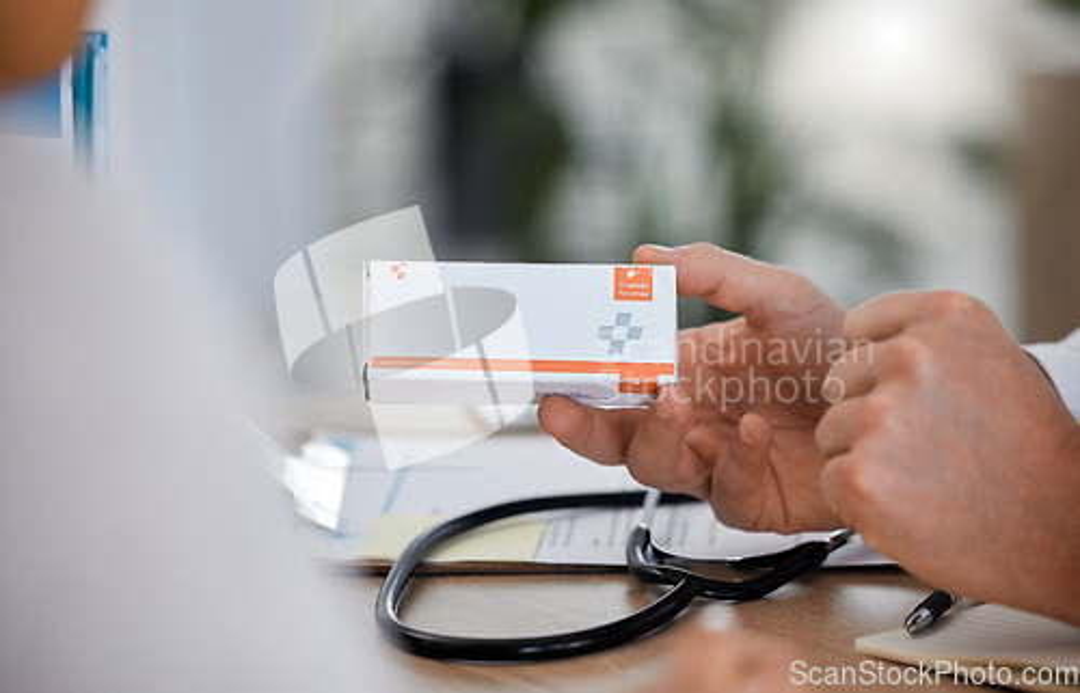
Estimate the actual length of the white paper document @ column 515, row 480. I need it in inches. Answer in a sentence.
I'd guess 11 inches.
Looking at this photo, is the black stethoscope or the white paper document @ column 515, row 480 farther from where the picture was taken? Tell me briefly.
the white paper document
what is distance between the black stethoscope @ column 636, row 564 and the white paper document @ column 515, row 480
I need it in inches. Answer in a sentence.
It's about 7 inches.
